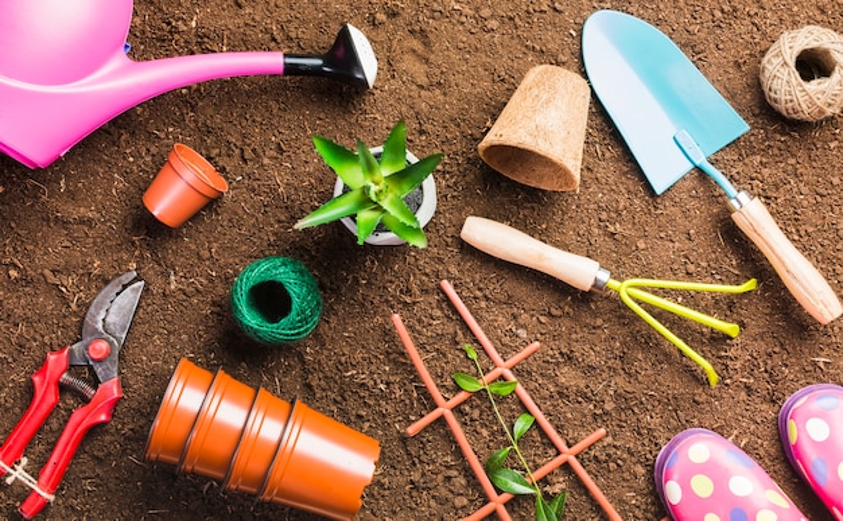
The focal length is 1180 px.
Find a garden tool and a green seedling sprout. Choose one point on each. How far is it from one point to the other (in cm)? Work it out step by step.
Garden tool: at (601, 280), depth ≈ 92.5 cm
Green seedling sprout: at (375, 187), depth ≈ 84.8 cm
Gap in the image plane ≈ 18.7 cm
Depth gap = 92.5 − 84.8 = 7.7 cm
Straight-line distance = √(gap in the image plane² + depth gap²) = √(18.7² + 7.7²) = 20.2 cm
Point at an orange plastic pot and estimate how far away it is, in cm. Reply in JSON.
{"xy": [218, 427], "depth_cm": 84.0}
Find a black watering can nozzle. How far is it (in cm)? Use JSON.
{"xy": [338, 59], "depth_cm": 92.3}
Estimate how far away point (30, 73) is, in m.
0.861
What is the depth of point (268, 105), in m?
0.954
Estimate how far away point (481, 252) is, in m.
0.953
